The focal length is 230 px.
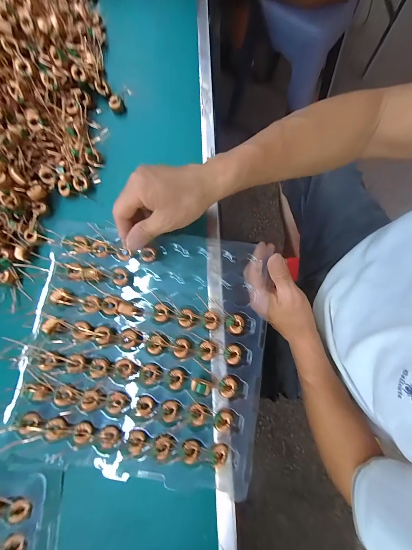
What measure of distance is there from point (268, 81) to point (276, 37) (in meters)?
0.38

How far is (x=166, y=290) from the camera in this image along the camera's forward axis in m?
0.31

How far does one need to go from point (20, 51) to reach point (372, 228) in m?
0.62

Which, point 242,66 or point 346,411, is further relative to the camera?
point 242,66

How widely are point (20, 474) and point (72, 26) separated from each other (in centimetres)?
61.0

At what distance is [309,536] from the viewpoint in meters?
0.83

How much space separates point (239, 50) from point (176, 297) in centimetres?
128.7

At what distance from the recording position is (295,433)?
84.5 centimetres

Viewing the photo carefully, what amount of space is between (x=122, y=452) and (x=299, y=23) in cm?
115.4

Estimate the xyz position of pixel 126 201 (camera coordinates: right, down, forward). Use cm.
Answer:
(-8.3, -7.6, 26.1)

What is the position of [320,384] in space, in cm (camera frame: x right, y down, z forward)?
(15.2, 14.7, 27.9)

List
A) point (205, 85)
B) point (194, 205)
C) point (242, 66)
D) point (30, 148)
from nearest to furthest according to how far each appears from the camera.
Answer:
point (194, 205) → point (30, 148) → point (205, 85) → point (242, 66)

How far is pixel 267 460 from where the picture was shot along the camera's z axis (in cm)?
85.4

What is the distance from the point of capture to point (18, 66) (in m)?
0.34

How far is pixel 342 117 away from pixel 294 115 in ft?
0.18

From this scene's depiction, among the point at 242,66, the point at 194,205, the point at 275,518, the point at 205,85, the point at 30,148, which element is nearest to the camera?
the point at 194,205

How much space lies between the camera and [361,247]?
35.1 cm

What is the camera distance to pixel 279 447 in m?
0.85

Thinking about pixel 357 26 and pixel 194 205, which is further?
pixel 357 26

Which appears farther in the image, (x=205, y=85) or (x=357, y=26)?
(x=357, y=26)

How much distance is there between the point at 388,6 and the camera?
1.09m

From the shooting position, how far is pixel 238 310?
0.911 feet

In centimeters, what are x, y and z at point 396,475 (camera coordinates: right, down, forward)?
(18.5, 19.5, 19.1)
